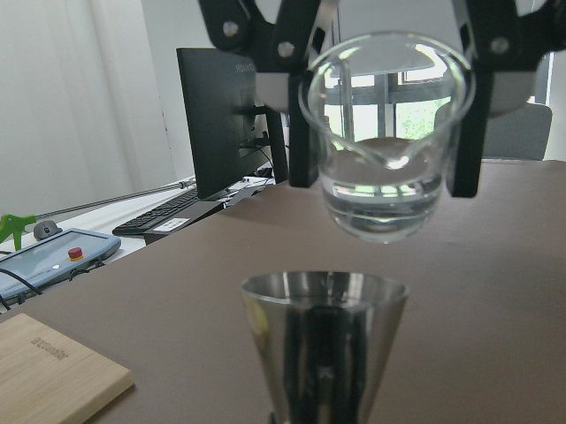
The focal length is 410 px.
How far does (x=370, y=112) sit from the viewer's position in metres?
0.13

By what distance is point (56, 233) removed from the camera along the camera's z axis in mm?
1183

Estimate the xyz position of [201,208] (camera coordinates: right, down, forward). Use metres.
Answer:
(-0.216, -0.014, 1.082)

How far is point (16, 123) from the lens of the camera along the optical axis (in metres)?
2.33

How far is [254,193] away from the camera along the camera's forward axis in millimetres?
1201

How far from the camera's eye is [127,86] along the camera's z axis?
7.681ft

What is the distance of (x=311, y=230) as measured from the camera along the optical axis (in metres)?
0.75

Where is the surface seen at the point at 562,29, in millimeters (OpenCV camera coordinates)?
(82, -54, 119)

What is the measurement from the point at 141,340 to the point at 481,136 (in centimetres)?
45.9

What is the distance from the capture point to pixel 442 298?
502mm

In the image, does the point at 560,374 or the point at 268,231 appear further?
the point at 268,231

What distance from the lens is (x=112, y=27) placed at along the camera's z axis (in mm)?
2250

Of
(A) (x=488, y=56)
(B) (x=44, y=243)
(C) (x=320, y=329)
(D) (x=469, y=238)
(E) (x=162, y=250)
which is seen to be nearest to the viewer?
(C) (x=320, y=329)

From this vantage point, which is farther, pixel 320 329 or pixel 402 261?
pixel 402 261

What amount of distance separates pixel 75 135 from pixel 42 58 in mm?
472

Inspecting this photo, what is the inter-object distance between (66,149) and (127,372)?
8.332ft

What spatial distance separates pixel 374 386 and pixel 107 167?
9.081 feet

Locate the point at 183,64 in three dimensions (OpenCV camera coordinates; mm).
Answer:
(-200, -302, 825)

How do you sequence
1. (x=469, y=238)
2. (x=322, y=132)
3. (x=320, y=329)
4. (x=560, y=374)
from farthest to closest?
(x=469, y=238) > (x=560, y=374) > (x=322, y=132) > (x=320, y=329)

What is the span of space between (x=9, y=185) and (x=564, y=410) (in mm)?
2705

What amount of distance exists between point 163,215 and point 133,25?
1483mm

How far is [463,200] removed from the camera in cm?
81.3

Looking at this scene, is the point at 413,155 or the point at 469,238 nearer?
the point at 413,155
